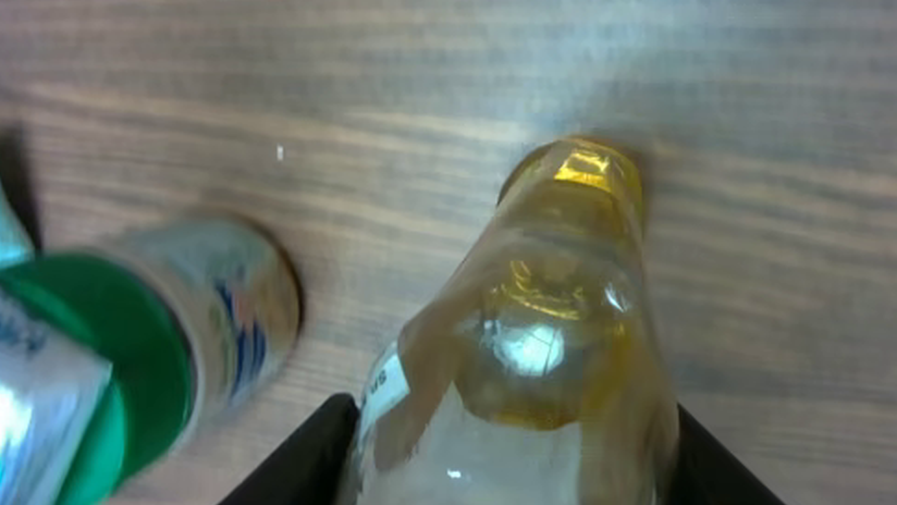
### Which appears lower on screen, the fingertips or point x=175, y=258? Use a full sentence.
In the picture, the fingertips appear lower than point x=175, y=258.

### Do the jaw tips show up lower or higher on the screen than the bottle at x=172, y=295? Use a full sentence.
In the camera image, the jaw tips appear lower than the bottle at x=172, y=295.

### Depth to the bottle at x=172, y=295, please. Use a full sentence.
In this image, the depth of the bottle at x=172, y=295 is roughly 16.3 cm.

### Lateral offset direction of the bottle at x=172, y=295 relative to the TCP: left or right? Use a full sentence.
The bottle at x=172, y=295 is positioned to the gripper's left.

